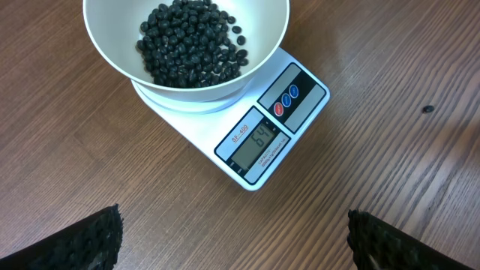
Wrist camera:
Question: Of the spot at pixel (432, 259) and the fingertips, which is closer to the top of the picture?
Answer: the fingertips

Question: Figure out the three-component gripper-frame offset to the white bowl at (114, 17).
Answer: 11.6 cm to the left, 7.2 cm up, 17.7 cm forward

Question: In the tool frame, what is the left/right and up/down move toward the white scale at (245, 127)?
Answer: 0.6 cm to the right, 3.6 cm down

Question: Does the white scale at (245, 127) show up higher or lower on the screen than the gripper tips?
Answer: higher

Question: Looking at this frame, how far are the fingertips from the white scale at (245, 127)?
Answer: ~17.2 cm

